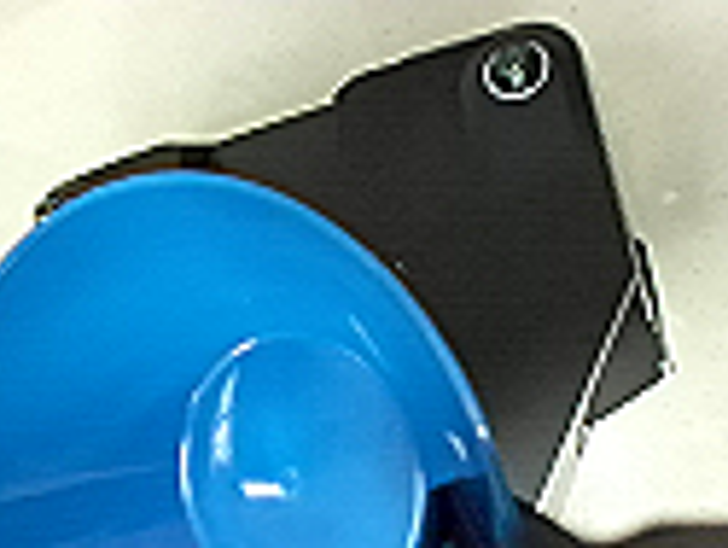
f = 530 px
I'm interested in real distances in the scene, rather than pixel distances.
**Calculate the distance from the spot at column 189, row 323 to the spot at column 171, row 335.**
The 3D distance between the spot at column 189, row 323 and the spot at column 171, row 335 comes to 0.8 centimeters.

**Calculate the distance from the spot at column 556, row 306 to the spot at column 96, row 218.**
The 3D distance between the spot at column 556, row 306 and the spot at column 96, row 218 comes to 31.7 centimeters.

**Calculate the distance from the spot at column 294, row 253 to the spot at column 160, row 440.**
The 3D distance between the spot at column 294, row 253 and the spot at column 160, row 440 comes to 9.3 centimeters.

